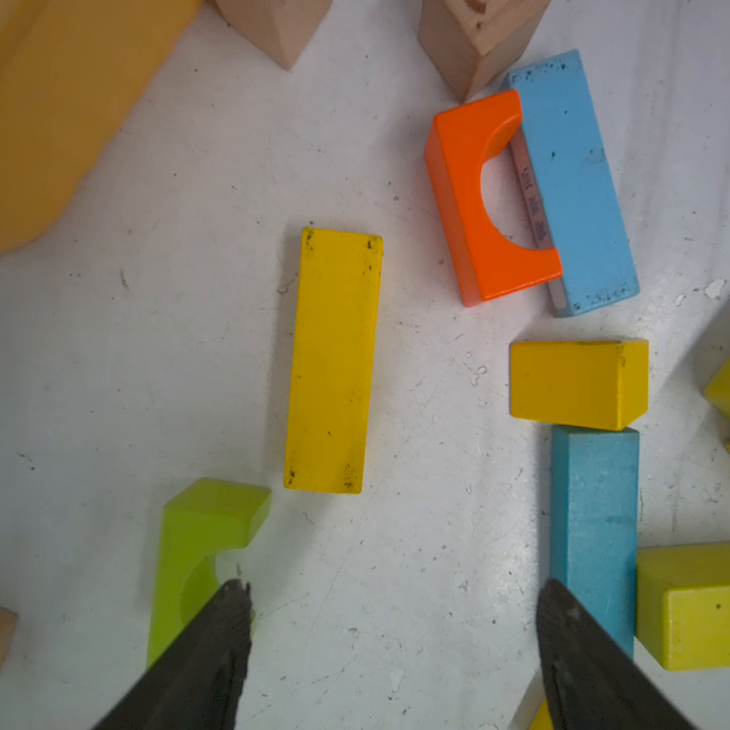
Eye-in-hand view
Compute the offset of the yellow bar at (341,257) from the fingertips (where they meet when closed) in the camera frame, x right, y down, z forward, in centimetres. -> (-1.5, -8.7, 5.1)
